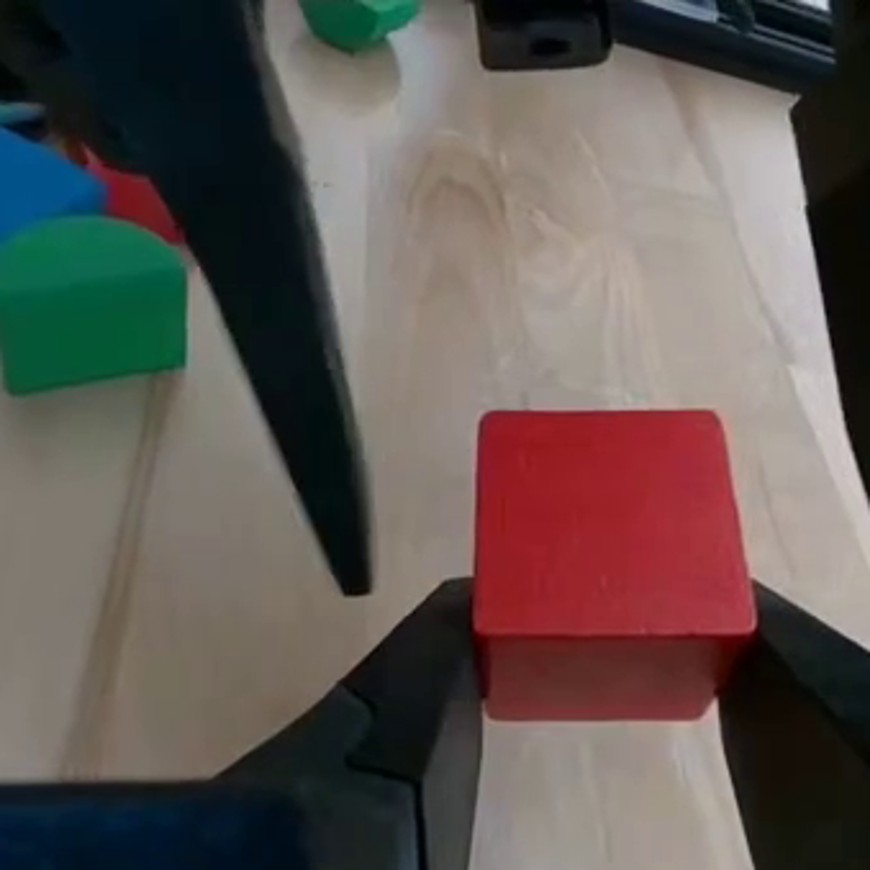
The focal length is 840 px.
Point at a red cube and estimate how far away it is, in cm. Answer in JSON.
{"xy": [614, 591], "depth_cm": 9.1}
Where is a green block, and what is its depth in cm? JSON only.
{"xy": [83, 278], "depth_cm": 16.8}
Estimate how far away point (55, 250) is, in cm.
17.0
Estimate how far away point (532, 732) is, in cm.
17.1
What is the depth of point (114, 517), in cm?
17.1
